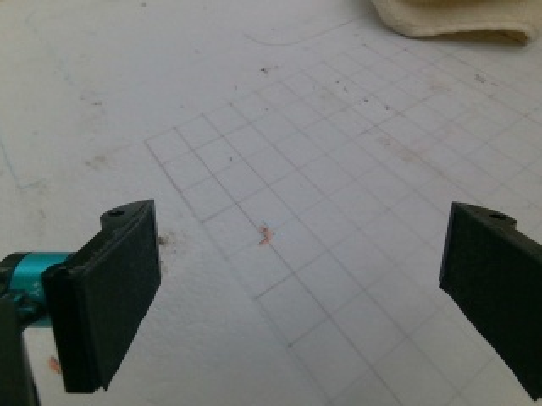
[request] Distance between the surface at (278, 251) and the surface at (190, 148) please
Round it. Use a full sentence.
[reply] The surface at (278, 251) and the surface at (190, 148) sit about 8 cm from each other.
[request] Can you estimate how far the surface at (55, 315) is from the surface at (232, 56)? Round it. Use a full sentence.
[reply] The distance separating the surface at (232, 56) and the surface at (55, 315) is roughly 24 cm.
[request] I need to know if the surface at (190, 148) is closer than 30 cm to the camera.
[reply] Yep.
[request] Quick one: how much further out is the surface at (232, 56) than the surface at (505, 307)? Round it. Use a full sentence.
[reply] The surface at (232, 56) is farther from the camera than the surface at (505, 307) by 19 cm.
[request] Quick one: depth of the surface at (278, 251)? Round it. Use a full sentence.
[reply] Relative to the camera, the surface at (278, 251) sits at a depth of 17 cm.
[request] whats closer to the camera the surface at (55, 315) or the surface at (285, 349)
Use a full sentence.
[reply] Of the surface at (285, 349) and the surface at (55, 315), the one nearer the lens is the surface at (55, 315).
